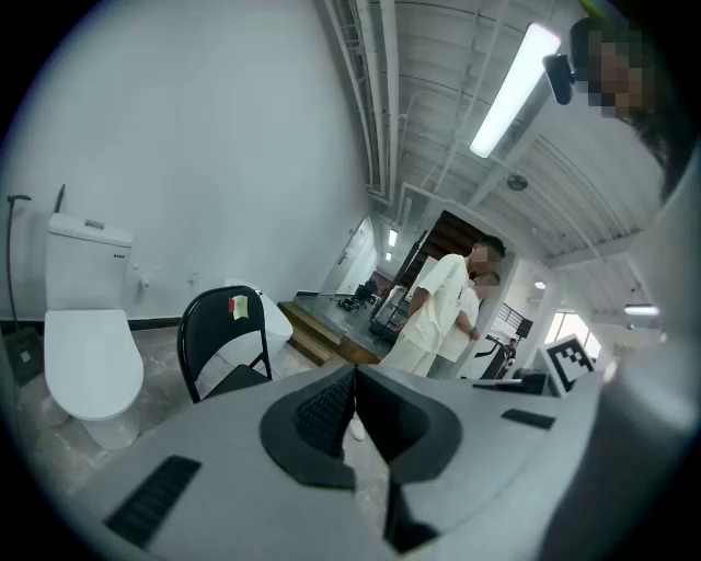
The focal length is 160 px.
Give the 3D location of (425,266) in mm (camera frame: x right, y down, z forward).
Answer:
(1306, -278, 2856)

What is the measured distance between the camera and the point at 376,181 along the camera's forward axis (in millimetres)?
2679

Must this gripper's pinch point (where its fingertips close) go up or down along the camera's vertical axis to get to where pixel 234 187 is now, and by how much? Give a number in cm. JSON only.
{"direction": "up", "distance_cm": 73.7}

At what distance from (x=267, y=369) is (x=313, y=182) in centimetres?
183.9

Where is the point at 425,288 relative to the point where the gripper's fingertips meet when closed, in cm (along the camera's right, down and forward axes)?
(46.4, -1.0, 92.4)

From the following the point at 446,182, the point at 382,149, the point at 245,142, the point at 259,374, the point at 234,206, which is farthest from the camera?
the point at 446,182

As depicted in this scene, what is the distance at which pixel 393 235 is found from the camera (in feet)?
15.54

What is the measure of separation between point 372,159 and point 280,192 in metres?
1.60

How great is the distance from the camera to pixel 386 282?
6095 millimetres

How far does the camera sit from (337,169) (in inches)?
75.13

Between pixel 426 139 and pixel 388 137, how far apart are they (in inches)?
19.97

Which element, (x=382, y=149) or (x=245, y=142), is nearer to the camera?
(x=245, y=142)

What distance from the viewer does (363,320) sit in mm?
3837

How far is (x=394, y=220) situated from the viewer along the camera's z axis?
3963 mm

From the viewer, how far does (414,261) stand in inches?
143.61

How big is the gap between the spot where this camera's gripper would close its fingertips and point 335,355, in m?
2.33

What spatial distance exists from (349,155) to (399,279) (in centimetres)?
315.1

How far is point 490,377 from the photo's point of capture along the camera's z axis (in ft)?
7.13

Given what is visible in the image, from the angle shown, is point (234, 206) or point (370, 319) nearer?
point (234, 206)

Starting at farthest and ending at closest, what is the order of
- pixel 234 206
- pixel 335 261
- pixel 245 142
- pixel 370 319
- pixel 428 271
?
pixel 370 319 > pixel 335 261 > pixel 428 271 > pixel 234 206 > pixel 245 142

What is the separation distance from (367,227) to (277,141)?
3.41 metres

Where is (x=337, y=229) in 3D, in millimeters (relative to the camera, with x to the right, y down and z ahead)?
(-278, -944, 2880)

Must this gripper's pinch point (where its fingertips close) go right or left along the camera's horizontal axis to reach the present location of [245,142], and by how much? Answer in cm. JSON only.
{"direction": "left", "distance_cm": 74.4}

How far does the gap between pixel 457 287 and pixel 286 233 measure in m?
1.75

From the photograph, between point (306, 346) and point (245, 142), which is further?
point (306, 346)

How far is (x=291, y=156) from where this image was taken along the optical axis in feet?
4.01

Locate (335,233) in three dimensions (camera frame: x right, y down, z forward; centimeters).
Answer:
(-31.7, -86.5, 289.0)
